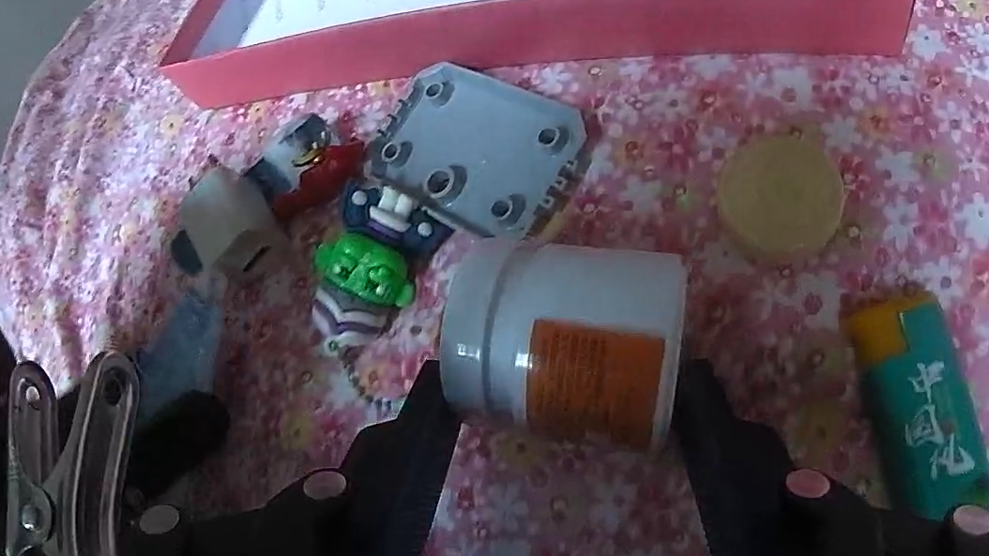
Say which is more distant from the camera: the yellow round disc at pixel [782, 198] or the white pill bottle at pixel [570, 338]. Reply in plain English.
Between the yellow round disc at pixel [782, 198] and the white pill bottle at pixel [570, 338], the object deeper in the scene is the yellow round disc.
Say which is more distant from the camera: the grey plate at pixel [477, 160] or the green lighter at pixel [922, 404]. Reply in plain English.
Between the grey plate at pixel [477, 160] and the green lighter at pixel [922, 404], the object deeper in the scene is the grey plate.
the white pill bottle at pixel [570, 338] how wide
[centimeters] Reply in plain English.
The real-world width of the white pill bottle at pixel [570, 338] is close to 4.3 cm.
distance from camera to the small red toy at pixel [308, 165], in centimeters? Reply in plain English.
Measured from the camera, the small red toy at pixel [308, 165] is 16.8 cm away.
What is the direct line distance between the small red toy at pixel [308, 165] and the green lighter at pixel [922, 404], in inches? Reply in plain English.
The actual distance between the small red toy at pixel [308, 165] and the green lighter at pixel [922, 404] is close to 7.1 in.
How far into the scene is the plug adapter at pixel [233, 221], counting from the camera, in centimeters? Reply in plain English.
The plug adapter at pixel [233, 221] lies at roughly 15.7 cm from the camera.
